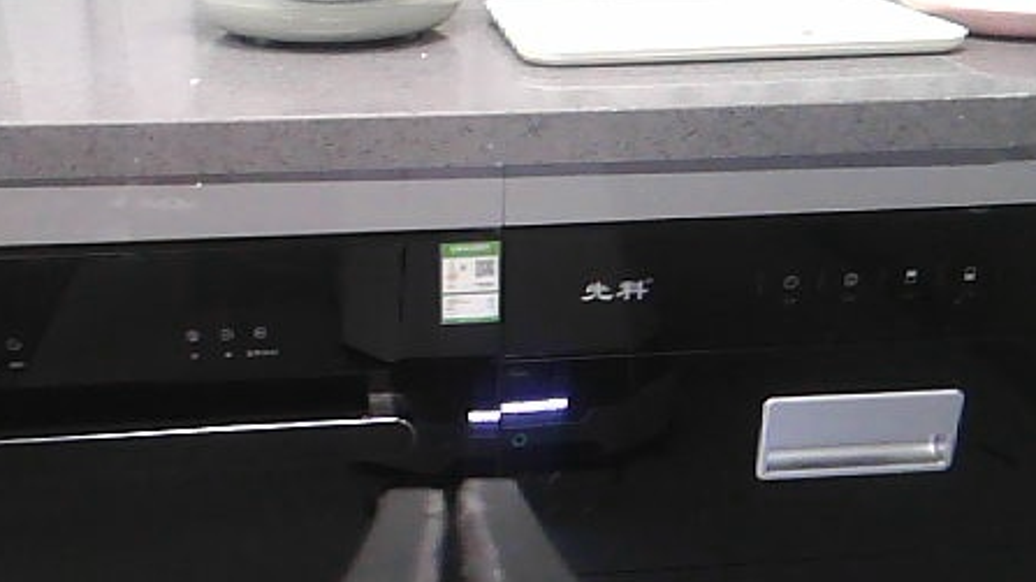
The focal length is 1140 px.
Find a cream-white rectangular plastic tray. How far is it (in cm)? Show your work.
Location: (863, 15)
Edge pixels: (502, 30), (935, 17)
Span in the image = √((935 − 502)² + (30 − 17)²) = 433 px
Physical span ≈ 38.2 cm
Depth = focal length × physical span / span in the image = 1140 × 38.2 / 433 = 100.6 cm
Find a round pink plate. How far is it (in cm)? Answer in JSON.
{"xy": [990, 8], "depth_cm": 98.4}
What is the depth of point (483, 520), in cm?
10.5
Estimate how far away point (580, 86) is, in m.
0.85
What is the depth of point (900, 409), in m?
0.92
